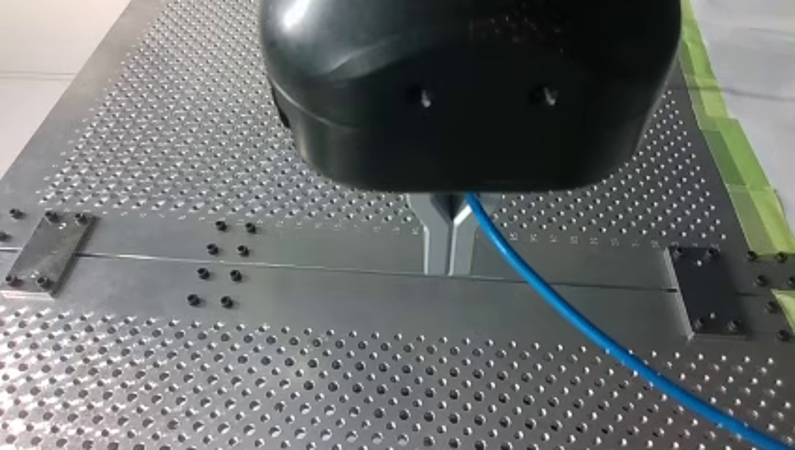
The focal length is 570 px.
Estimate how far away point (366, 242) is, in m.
0.545
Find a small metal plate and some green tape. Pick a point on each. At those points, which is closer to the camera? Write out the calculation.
Small metal plate: at (36, 274), depth ≈ 51.7 cm
Green tape: at (752, 194), depth ≈ 61.8 cm
Comparison: 51.7 < 61.8
Closer to the camera: small metal plate
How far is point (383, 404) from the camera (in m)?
0.450
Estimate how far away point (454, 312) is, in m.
0.498
